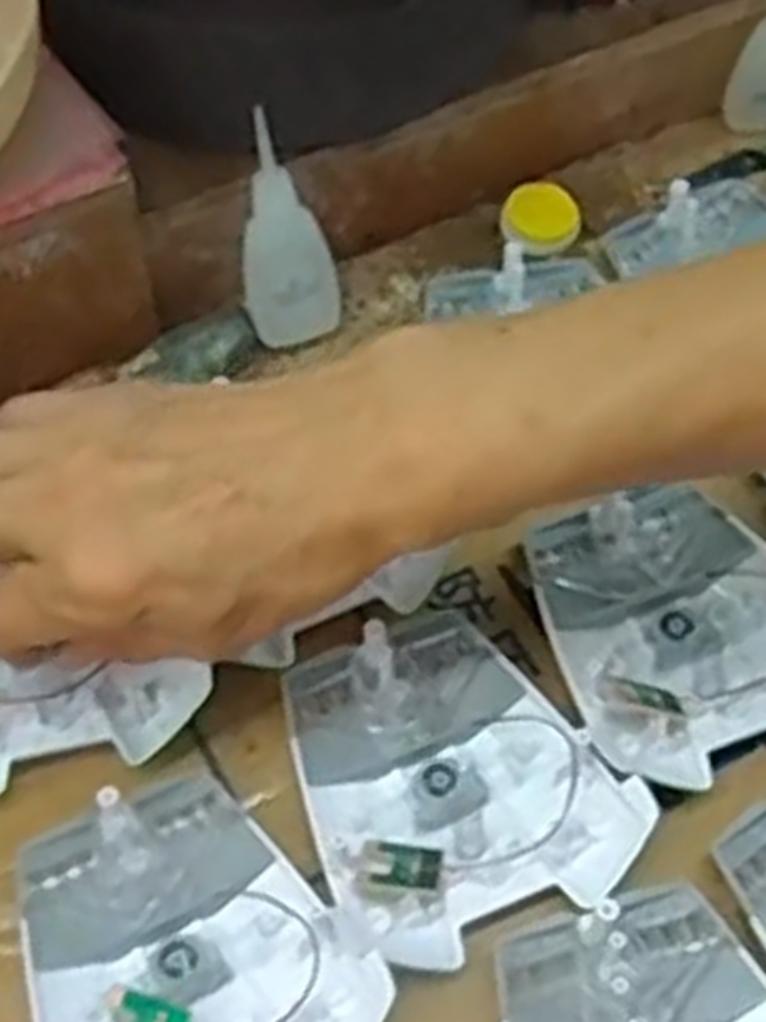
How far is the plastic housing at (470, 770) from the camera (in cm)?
42.4
